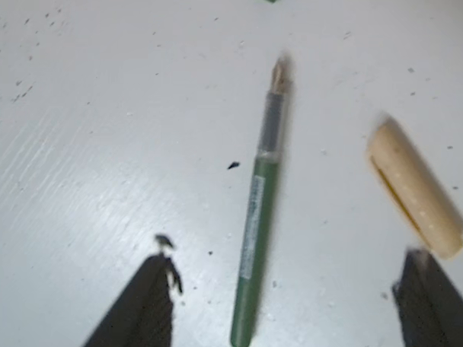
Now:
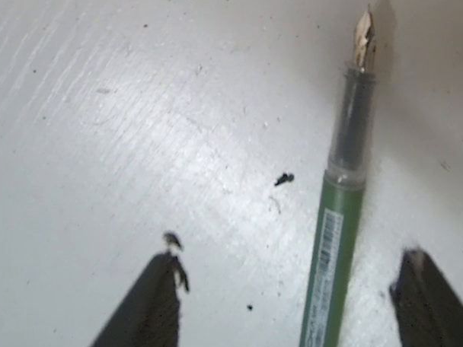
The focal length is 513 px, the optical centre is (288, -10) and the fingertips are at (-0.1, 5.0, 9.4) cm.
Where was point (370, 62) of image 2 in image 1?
[280, 88]
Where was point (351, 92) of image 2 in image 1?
[270, 105]
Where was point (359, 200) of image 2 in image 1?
[275, 172]
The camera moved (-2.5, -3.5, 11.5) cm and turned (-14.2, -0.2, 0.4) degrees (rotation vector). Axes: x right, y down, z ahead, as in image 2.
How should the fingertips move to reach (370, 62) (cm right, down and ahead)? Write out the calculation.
Match in image 1: (280, 88)
Lens distortion: small
Corrected for the turn = (280, 88) rotated by (14.2, 0.2, -0.4) degrees = (282, -40)
Disparity in y = -40 - 62 = -102 px
Pixels from centre = -40 - (-10) = -30 px
Depth = (focal length * move down - pixels from centre * move ahead) / disparity = (513 * (-3.5) - (-30) * 11.5) / (-102) = (-1795.5 - (-345)) / (-102) = -1450.5 / (-102) = 14.2 cm
Right of the camera = (x - centre x) * depth / focal length = (370 - 288) * 14.2 / 513 = 2.3 cm
Down from the camera = (y - centre y) * depth / focal length = (62 - (-10)) * 14.2 / 513 = 2.0 cm
Offset = (right, down, depth) - fingertips = (2.3, 2.0, 14.2) - (-0.1, 5.0, 9.4) = (2.4, -3.0, 4.8) cm
If I closed now, would that point be between the fingertips? no
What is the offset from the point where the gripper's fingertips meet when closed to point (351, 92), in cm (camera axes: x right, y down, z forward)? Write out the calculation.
Match in image 1: (270, 105)
Lens distortion: small
Corrected for the turn = (270, 105) rotated by (14.2, 0.2, -0.4) degrees = (273, -24)
Disparity in y = -24 - 92 = -116 px
Pixels from centre = -24 - (-10) = -14 px
Depth = (focal length * move down - pixels from centre * move ahead) / disparity = (513 * (-3.5) - (-14) * 11.5) / (-116) = (-1795.5 - (-161)) / (-116) = -1634.5 / (-116) = 14.1 cm
Right of the camera: about 1.7 cm
Down from the camera: about 2.6 cm
Offset = (right, down, depth) - fingertips = (1.7, 2.6, 14.1) - (-0.1, 5.0, 9.4) = (1.8, -2.4, 4.7) cm
If I closed now, would that point be between the fingertips? no
